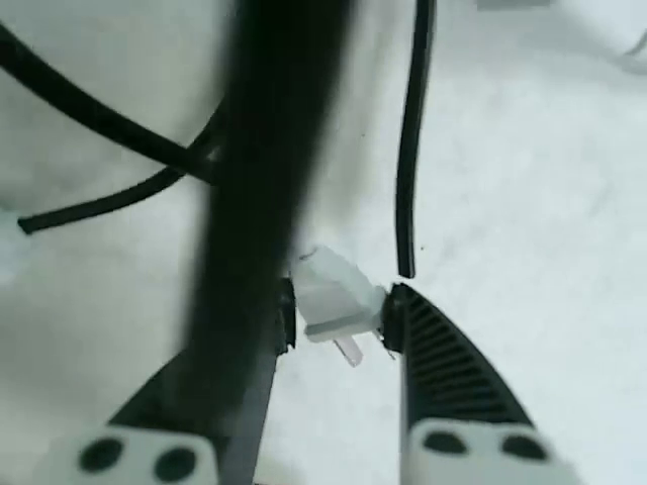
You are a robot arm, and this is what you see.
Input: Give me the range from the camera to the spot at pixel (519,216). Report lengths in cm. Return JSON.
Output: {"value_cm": 13.9}
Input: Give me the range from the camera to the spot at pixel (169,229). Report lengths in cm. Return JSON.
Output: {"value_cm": 14.9}
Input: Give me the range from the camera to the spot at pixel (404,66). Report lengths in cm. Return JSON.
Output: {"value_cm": 11.8}
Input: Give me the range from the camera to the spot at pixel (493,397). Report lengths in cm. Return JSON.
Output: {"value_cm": 8.7}
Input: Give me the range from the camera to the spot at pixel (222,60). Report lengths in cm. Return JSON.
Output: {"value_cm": 12.0}
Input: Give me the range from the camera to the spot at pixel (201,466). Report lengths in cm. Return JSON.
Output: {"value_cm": 7.1}
